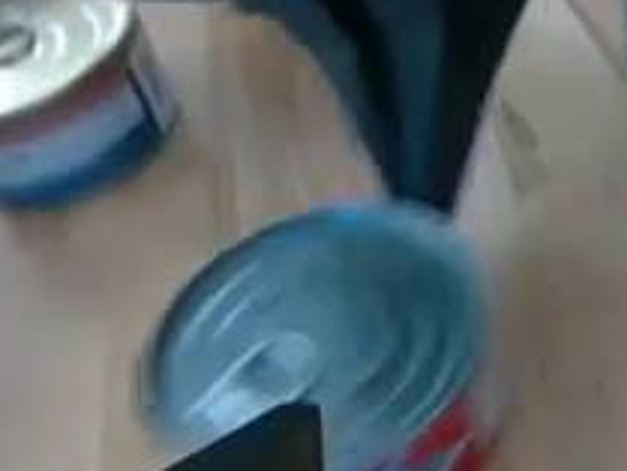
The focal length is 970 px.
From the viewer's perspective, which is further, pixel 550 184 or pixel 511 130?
pixel 511 130

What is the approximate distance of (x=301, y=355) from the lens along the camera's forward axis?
0.23 meters

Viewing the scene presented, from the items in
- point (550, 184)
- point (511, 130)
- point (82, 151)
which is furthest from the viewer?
point (82, 151)

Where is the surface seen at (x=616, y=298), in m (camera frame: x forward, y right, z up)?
(0.251, 0.081, -0.017)

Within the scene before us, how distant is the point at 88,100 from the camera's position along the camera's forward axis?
1.144ft

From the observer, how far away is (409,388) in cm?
21.0

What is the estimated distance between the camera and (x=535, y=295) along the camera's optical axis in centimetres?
26.2

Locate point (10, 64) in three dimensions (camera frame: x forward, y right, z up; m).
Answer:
(0.364, -0.101, 0.058)

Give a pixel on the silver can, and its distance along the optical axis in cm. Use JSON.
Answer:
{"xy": [328, 367], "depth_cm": 22.2}

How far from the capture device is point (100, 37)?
1.166 ft

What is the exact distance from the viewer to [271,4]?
260mm

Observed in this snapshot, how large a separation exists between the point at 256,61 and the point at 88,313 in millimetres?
128

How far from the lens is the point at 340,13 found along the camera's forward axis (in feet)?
0.83

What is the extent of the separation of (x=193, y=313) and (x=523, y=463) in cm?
8.8

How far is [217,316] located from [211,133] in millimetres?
139

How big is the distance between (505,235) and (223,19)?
0.20 meters

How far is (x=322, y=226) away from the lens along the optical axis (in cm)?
24.6
